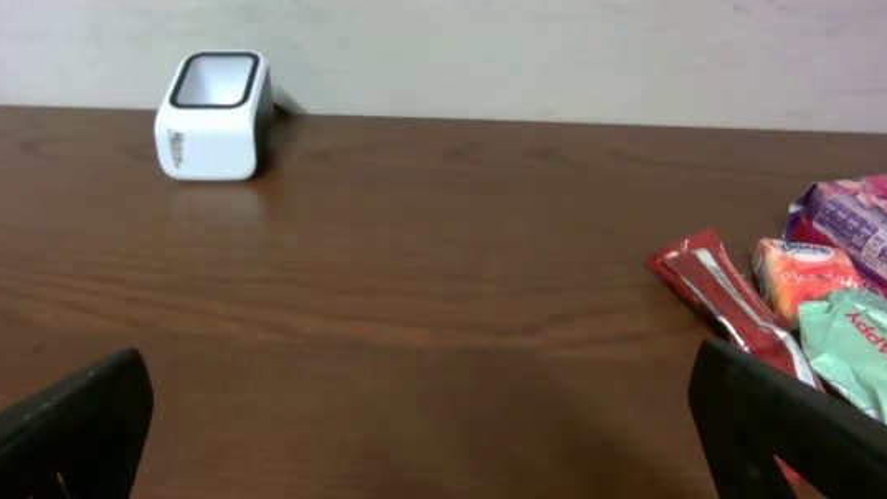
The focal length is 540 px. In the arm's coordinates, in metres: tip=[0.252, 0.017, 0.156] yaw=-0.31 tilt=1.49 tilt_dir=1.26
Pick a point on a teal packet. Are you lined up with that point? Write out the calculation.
Teal packet: pixel (872, 349)
Going straight down, the gripper lands: below the image
Gap right in the image ≈ 0.228 m
Gap up in the image ≈ 0.130 m
Image right, in the arm's axes = (cos(yaw), sin(yaw)) = (cos(-0.31), sin(-0.31)) = (0.952, -0.305)
Image up, in the arm's axes = (-sin(yaw), cos(yaw)) = (0.305, 0.952)
Move = gap right × image right + gap up × image up = 0.228 × (0.952, -0.305) + 0.130 × (0.305, 0.952) = (0.257, 0.054) m
Goal = tip + move = (0.252, 0.017) + (0.257, 0.054) = (0.509, 0.071) m
Length of the move = √(0.257² + 0.054²) = 0.263 m
Lined up (within 0.02 m)? 0.263 ≥ 0.02, so no
